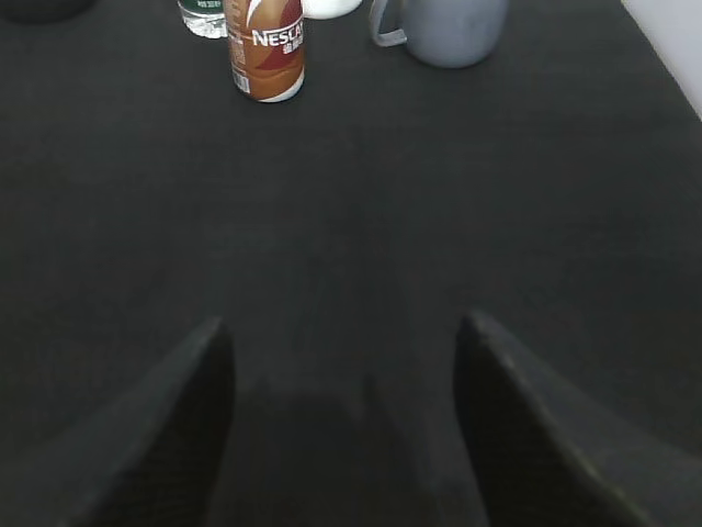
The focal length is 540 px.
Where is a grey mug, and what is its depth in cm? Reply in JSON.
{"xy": [444, 26], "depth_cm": 38.9}
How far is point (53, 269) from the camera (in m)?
0.293
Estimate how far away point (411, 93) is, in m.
0.392
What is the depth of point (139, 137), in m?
0.359
